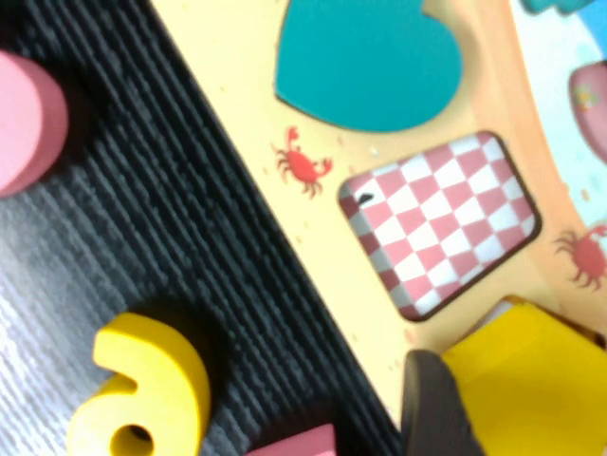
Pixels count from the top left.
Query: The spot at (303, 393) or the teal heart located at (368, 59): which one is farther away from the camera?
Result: spot at (303, 393)
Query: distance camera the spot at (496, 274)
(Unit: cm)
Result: 12.0
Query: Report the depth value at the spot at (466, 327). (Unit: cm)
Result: 12.2
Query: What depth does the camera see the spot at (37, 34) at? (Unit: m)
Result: 0.118
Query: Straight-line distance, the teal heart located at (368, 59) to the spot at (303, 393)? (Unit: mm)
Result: 74
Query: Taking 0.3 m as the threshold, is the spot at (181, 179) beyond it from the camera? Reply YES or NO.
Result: NO.
